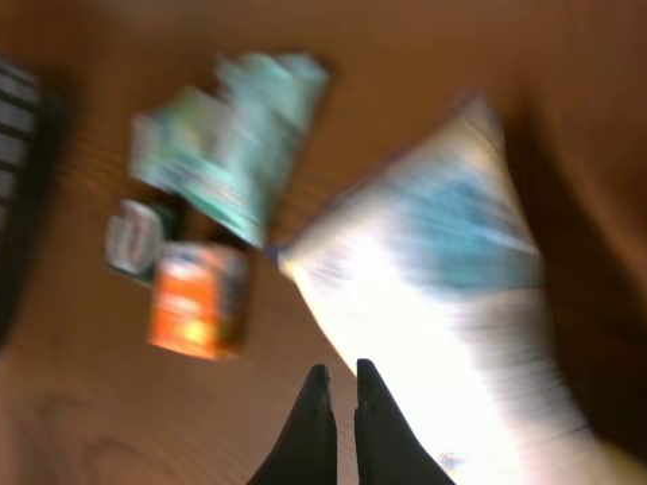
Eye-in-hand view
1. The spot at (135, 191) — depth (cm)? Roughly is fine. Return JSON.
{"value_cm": 40}
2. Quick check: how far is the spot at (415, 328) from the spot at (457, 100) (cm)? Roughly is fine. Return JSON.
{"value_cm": 13}
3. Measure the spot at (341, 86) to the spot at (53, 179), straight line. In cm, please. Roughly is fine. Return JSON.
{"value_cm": 38}
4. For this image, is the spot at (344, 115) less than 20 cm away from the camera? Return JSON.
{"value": false}
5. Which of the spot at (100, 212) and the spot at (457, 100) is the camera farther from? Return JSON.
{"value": "spot at (100, 212)"}
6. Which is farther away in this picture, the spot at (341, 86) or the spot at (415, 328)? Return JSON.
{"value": "spot at (341, 86)"}
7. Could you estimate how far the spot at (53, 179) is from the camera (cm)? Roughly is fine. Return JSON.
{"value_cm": 50}
